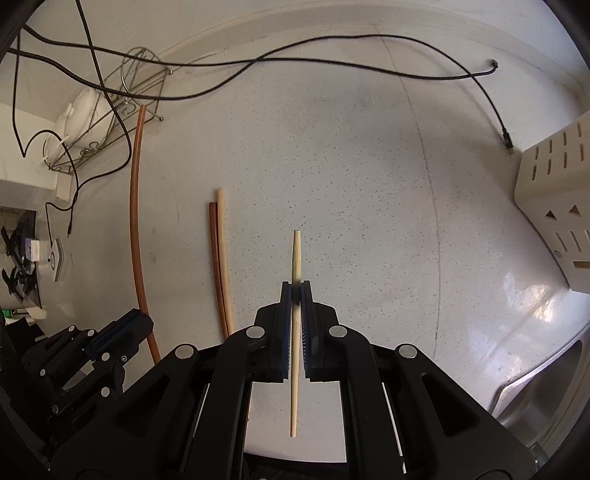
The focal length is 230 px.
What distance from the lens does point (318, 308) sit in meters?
0.097

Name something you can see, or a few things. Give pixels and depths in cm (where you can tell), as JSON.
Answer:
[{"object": "sink", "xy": [546, 391]}, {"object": "pale chopstick", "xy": [296, 255], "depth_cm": 12.7}, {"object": "slotted holder", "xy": [553, 207]}]

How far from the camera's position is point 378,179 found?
7.28 inches

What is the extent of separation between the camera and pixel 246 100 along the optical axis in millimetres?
216

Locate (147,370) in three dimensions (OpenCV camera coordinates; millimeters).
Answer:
(-211, 197, 232)

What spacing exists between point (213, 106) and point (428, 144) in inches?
9.35

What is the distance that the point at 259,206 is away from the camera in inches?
8.12

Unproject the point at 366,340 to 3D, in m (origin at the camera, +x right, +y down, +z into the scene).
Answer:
(0.027, 0.039, 0.072)

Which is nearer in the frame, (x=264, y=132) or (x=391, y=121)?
(x=391, y=121)

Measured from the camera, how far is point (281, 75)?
0.209 m

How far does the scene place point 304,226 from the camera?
19.7cm

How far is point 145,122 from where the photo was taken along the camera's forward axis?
24.9 centimetres

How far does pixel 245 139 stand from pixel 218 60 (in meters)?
0.152

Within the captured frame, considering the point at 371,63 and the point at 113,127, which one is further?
the point at 113,127

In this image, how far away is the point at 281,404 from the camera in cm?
19.3

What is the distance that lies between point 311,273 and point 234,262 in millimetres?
74

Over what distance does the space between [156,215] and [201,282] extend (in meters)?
0.100

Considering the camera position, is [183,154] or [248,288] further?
[183,154]
